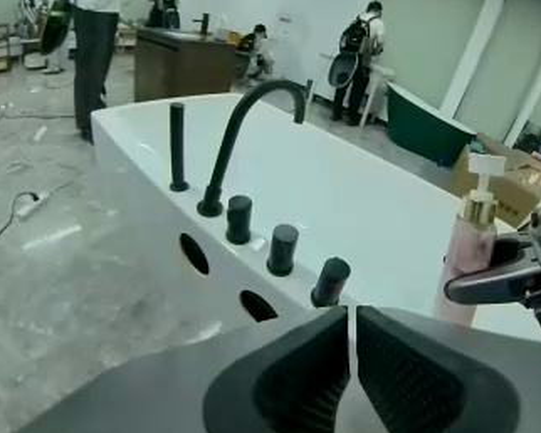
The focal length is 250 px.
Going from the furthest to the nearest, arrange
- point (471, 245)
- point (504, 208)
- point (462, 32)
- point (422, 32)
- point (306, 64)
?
1. point (306, 64)
2. point (422, 32)
3. point (462, 32)
4. point (504, 208)
5. point (471, 245)

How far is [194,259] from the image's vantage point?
0.615 metres

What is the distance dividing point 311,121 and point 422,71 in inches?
71.51

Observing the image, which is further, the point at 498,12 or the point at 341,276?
the point at 498,12

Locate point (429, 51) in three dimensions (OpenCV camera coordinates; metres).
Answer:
(2.065, -2.286, 2.552)

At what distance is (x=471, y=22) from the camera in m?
2.009

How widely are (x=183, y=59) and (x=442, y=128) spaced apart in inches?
103.71

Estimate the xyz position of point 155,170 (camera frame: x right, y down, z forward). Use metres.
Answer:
(-0.291, -0.108, 0.637)

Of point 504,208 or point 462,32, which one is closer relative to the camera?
point 504,208

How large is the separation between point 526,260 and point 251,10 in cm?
547.7

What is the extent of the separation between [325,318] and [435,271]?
1.725 ft

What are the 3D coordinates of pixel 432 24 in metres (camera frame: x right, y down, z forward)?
(2.048, -2.624, 2.352)

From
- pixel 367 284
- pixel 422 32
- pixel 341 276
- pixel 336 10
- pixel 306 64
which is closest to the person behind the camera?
pixel 341 276

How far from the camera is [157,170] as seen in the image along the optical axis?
2.092 feet

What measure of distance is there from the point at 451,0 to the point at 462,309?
4036 mm

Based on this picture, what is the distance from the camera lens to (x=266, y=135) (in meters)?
0.902

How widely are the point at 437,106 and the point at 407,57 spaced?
850 mm

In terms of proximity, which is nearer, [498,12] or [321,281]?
[321,281]

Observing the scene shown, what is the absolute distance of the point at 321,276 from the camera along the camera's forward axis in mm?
380

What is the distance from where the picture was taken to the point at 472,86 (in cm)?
237.7

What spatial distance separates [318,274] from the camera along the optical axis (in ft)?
1.506

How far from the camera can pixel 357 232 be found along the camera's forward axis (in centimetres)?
56.5

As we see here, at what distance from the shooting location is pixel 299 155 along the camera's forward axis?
2.688 feet
